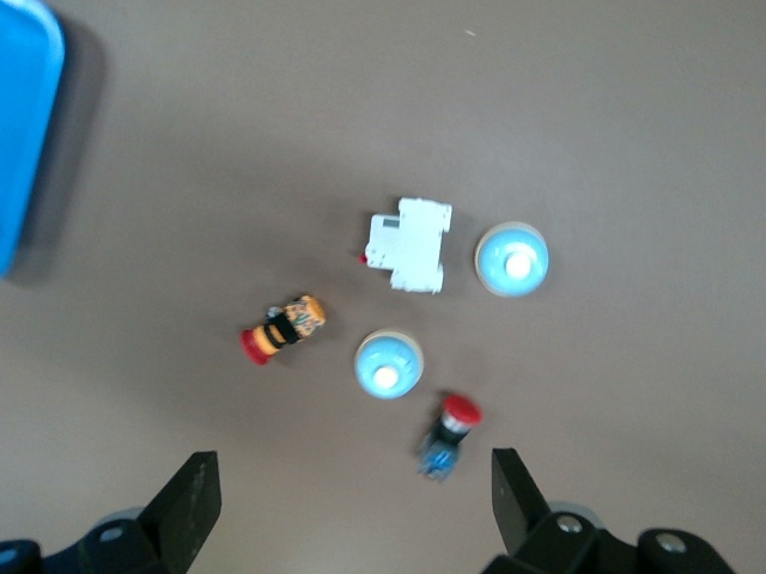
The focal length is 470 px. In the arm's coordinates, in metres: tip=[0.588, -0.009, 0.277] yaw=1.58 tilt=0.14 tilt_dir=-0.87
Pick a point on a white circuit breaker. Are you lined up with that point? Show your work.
White circuit breaker: pixel (405, 239)
Where the gripper would land: (403, 291)
Error right in the picture ~ 0.003 m
Error up in the picture ~ 0.052 m
Picture right, in the arm's axes = (cos(yaw), sin(yaw)) = (cos(1.58), sin(1.58)) = (-0.009, 1.000)
Picture up, in the arm's axes = (-sin(yaw), cos(yaw)) = (-1.000, -0.009)
Move = error right * picture right + error up * picture up = 0.003 * (-0.009, 1.000) + 0.052 * (-1.000, -0.009) = (-0.052, 0.003) m
Target = tip + move = (0.588, -0.009) + (-0.052, 0.003) = (0.536, -0.006) m
Length of the move = sqrt((-0.052)**2 + 0.003**2) = 0.052 m
Lined up (within 0.02 m)? 0.052 >= 0.02, so no
